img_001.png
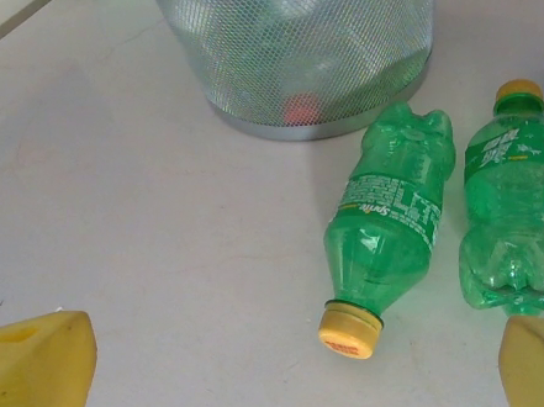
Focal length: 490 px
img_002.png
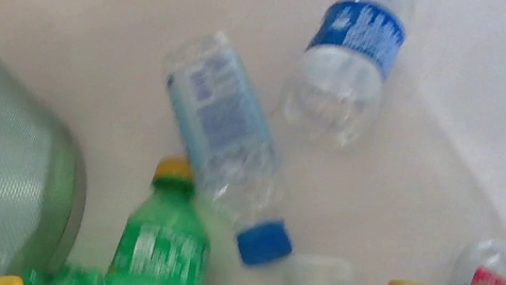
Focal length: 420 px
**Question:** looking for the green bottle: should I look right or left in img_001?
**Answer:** Right

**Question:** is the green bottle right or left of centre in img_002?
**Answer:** Left

